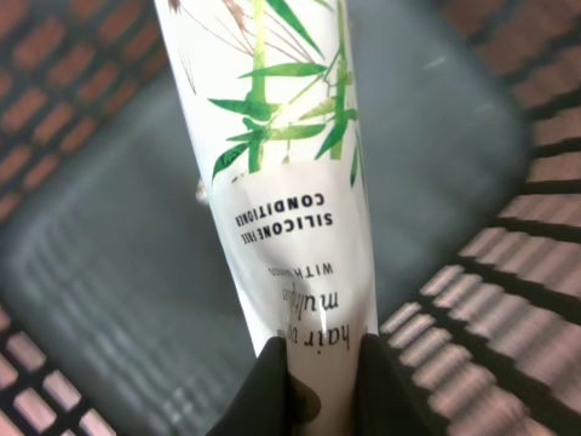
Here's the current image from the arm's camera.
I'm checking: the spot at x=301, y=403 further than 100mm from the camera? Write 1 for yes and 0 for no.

0

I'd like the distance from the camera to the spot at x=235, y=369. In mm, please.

approx. 287mm

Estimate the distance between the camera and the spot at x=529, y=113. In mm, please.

approx. 258mm

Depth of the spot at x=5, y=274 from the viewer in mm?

approx. 288mm

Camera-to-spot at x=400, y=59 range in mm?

approx. 281mm

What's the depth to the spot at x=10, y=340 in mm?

approx. 271mm

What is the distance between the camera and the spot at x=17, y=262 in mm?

approx. 291mm

